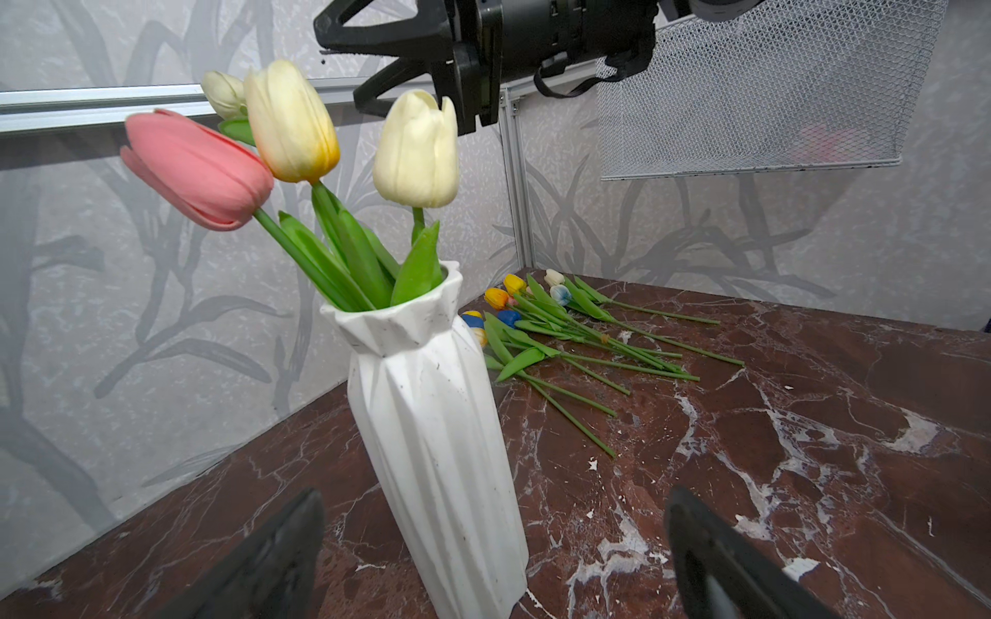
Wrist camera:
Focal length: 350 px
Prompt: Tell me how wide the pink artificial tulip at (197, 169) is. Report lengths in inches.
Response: 1.2

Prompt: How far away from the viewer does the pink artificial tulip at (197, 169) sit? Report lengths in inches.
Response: 4.9

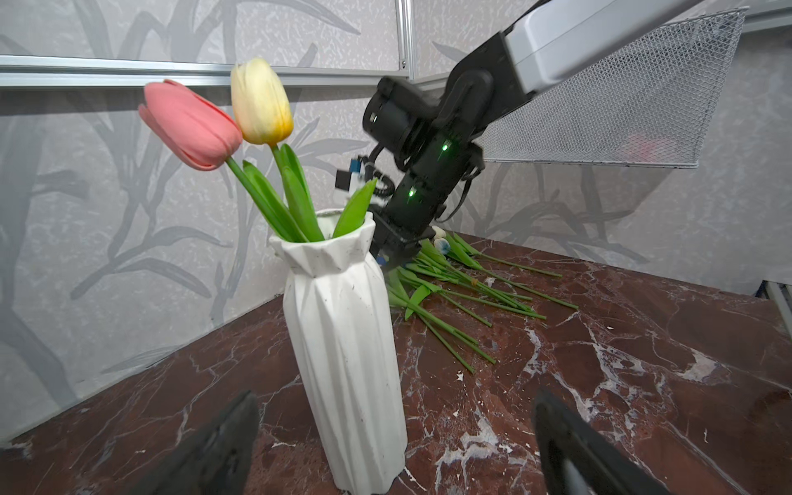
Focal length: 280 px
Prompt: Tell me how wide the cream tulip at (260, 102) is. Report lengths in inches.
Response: 1.3

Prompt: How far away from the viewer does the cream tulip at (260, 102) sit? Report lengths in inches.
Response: 6.2

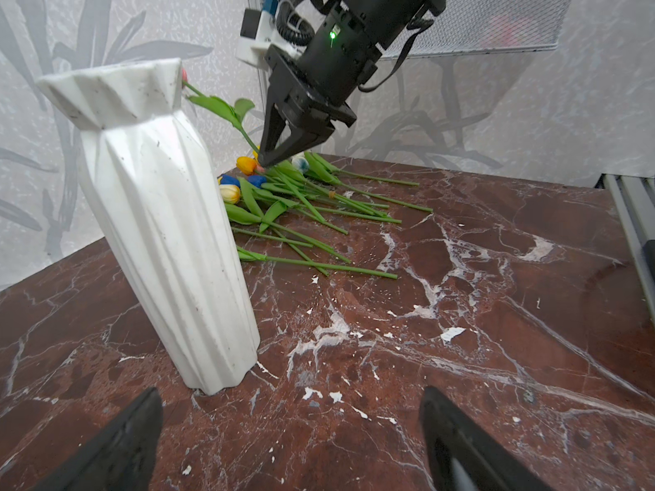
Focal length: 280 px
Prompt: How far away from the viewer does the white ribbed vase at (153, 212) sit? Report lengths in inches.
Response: 6.2

